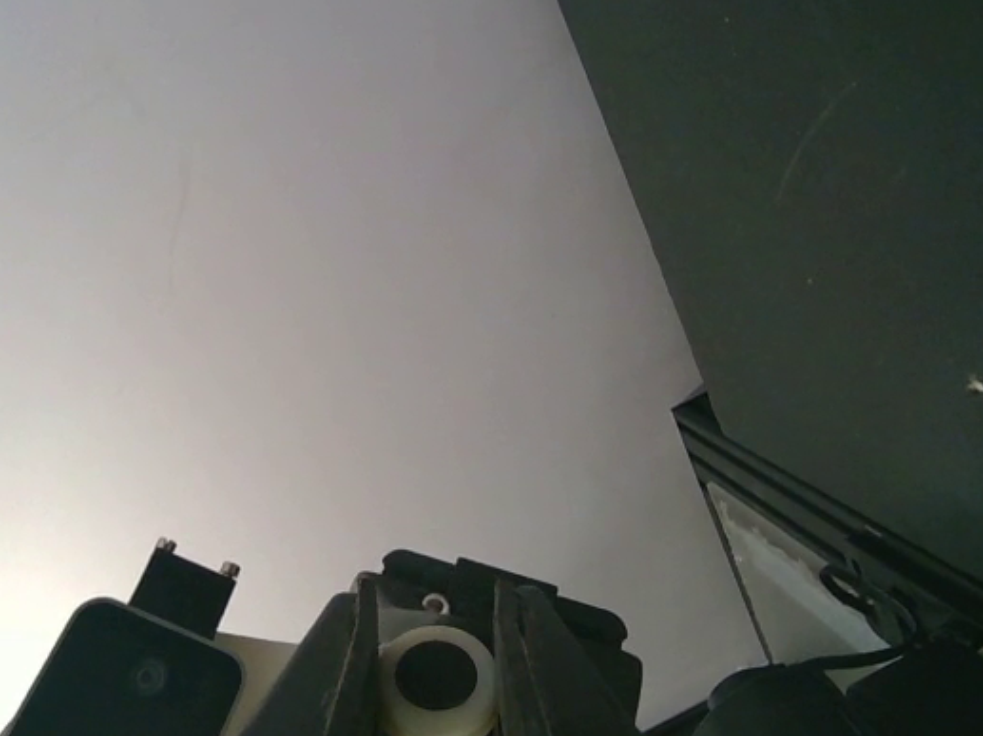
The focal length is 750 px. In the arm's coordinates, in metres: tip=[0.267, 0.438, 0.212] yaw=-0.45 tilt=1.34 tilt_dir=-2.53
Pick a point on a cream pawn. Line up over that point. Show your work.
Cream pawn: at (438, 691)
Going straight down, the gripper lands: right of the image
Offset right in the image ~ 0.003 m
Offset up in the image ~ 0.014 m
Image right, in the arm's axes = (cos(yaw), sin(yaw)) = (cos(-0.45), sin(-0.45)) = (0.900, -0.435)
Image up, in the arm's axes = (-sin(yaw), cos(yaw)) = (0.435, 0.900)
Move = offset right * image right + offset up * image up = 0.003 * (0.900, -0.435) + 0.014 * (0.435, 0.900) = (0.009, 0.011) m
Target = tip + move = (0.267, 0.438) + (0.009, 0.011) = (0.276, 0.449) m
Distance to move = sqrt(0.009**2 + 0.011**2) = 0.014 m
Lined up already (within 0.02 m)? 0.014 < 0.02, so yes
